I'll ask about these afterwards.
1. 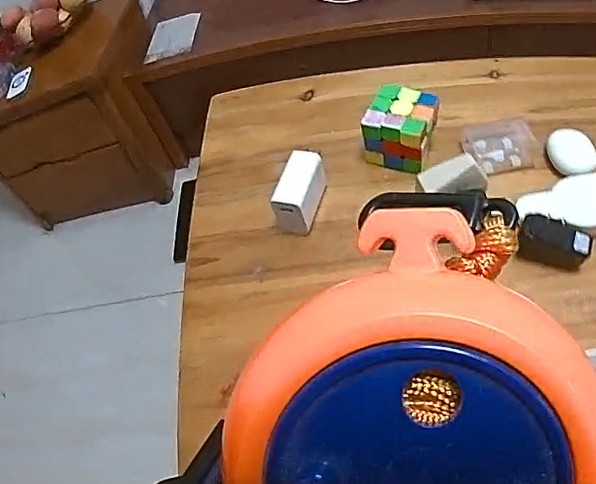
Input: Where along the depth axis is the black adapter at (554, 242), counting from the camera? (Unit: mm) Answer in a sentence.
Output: The black adapter at (554, 242) lies at roughly 357 millimetres from the camera.
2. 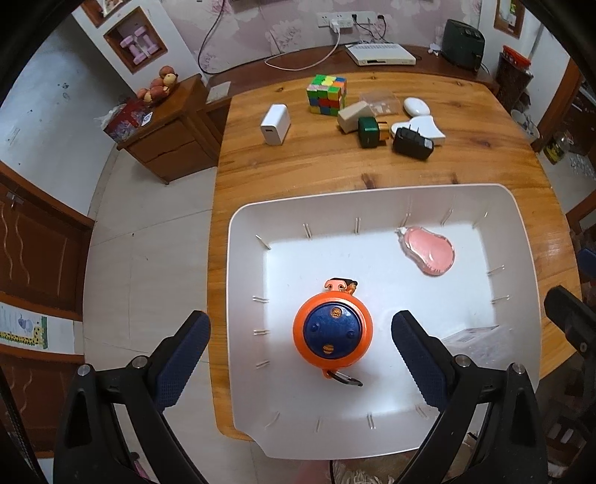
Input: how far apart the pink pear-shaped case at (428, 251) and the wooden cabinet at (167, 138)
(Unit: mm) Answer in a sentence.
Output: As the crow flies, the pink pear-shaped case at (428, 251) to the wooden cabinet at (167, 138) is 1222 millimetres.
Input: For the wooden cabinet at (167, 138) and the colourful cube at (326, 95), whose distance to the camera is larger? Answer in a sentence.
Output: Between the colourful cube at (326, 95) and the wooden cabinet at (167, 138), the one that lies farther from the camera is the wooden cabinet.
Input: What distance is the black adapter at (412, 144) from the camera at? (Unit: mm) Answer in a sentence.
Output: The estimated depth of the black adapter at (412, 144) from the camera is 267 millimetres.
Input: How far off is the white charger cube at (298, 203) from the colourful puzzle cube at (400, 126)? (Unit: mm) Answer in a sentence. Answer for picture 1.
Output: Between the colourful puzzle cube at (400, 126) and the white charger cube at (298, 203), the distance is 107 millimetres.
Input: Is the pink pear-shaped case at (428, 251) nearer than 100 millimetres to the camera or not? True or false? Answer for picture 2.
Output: false
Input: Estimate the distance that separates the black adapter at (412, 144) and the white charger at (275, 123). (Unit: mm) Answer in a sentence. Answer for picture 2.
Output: distance from the black adapter at (412, 144) to the white charger at (275, 123) is roughly 201 millimetres
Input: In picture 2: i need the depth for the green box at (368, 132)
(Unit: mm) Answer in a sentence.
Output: The distance between the lens and the green box at (368, 132) is 280 millimetres.
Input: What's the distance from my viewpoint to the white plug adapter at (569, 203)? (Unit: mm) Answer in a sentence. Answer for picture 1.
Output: In camera coordinates, the white plug adapter at (569, 203) has a depth of 384 millimetres.
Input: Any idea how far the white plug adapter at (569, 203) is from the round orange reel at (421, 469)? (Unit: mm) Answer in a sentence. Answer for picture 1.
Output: The estimated distance from the round orange reel at (421, 469) to the white plug adapter at (569, 203) is 376 millimetres.
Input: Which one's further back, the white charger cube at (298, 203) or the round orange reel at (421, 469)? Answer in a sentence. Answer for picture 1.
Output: As for the white charger cube at (298, 203) and the round orange reel at (421, 469), the farther away is the white charger cube.
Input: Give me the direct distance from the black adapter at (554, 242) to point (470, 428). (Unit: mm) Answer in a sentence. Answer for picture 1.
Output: Between the black adapter at (554, 242) and point (470, 428), the distance is 329 millimetres.
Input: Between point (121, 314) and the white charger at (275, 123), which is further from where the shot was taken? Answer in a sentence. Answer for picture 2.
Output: Comparing the white charger at (275, 123) with point (121, 314), the object at greater depth is point (121, 314).
